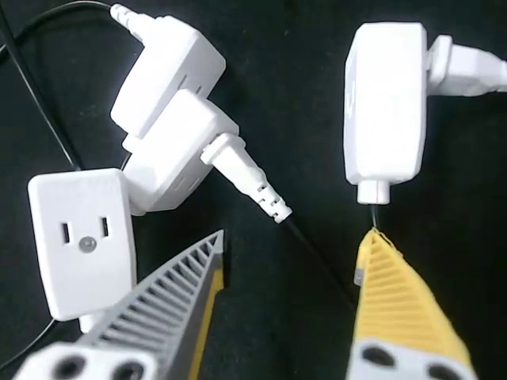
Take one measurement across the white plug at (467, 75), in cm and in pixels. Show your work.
Physical size ~ 1.6 cm
Edges: (467, 47), (467, 96)
Apparent size = 96 - 47 = 49 px
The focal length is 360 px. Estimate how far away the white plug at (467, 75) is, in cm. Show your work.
Distance from the camera = focal length * physical size / apparent size = 360 * 1.6 / 49 = 11.8 cm
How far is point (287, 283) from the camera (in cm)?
14.1
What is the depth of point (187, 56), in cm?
14.0
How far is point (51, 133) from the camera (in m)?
0.193
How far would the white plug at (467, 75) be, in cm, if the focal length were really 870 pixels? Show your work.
Distance from the camera = focal length * physical size / apparent size = 870 * 1.6 / 49 = 28.4 cm
